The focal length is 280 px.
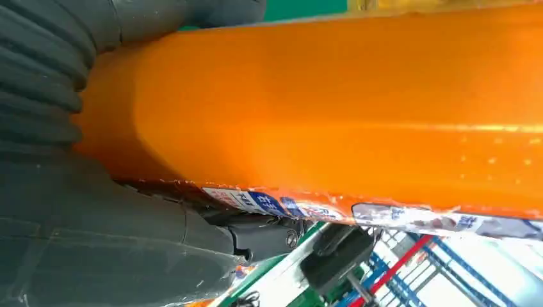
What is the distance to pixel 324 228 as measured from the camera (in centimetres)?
79.7

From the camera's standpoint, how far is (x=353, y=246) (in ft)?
2.87

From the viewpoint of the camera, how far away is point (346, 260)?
86.8cm

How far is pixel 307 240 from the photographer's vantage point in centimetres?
78.0
